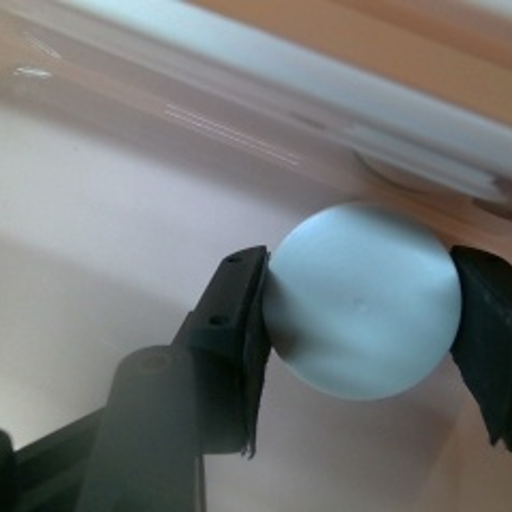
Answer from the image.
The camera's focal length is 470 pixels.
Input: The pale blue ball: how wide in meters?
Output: 0.038 m
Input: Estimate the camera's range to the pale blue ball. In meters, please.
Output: 0.087 m
